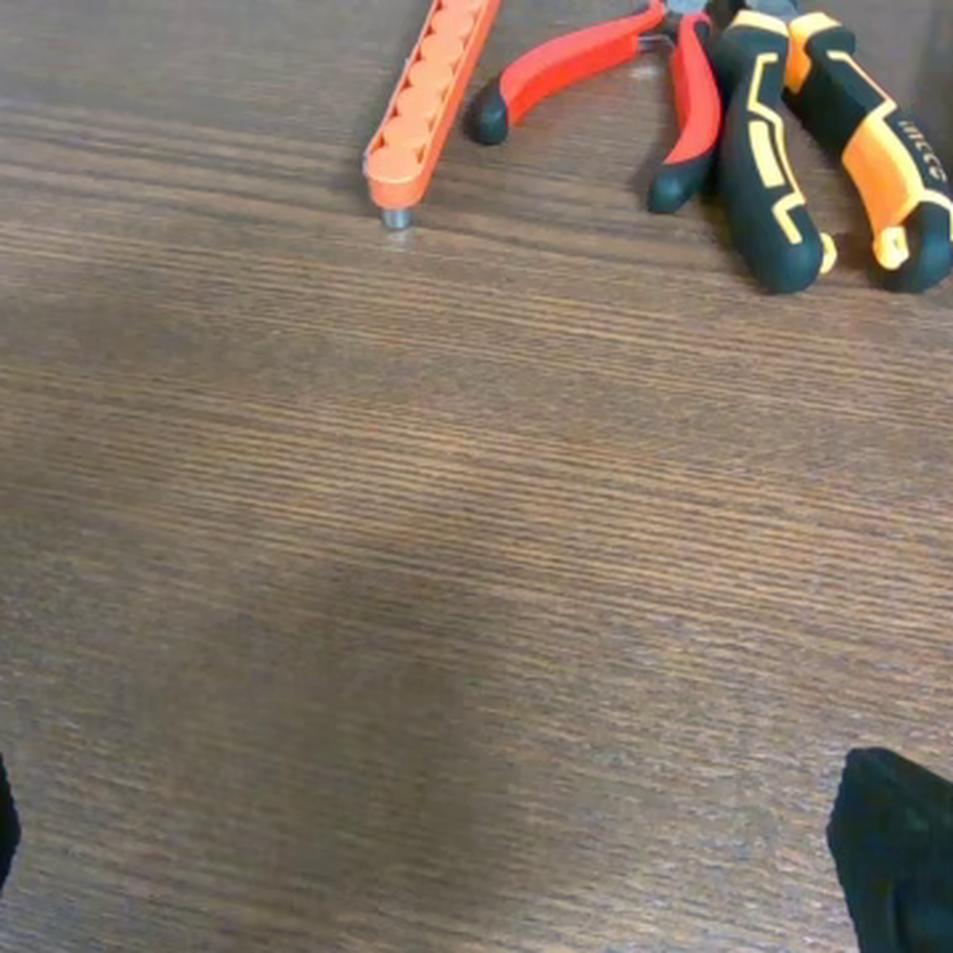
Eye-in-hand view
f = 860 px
horizontal and vertical end effector correction for the orange strip at 406,146:
Left: 3 mm and up: 55 mm.
the orange strip at 406,146 distance from viewpoint:
234 mm.
